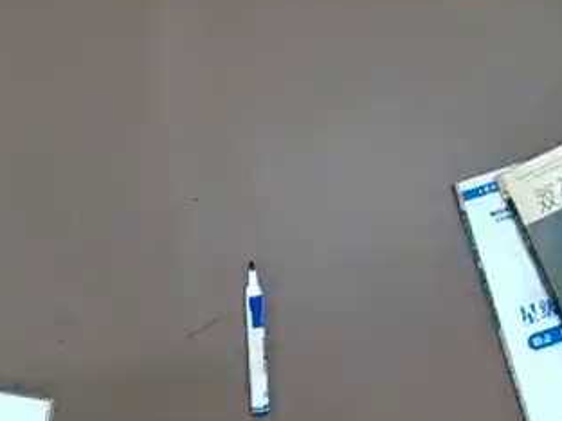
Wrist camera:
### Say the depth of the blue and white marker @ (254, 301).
24.3 in

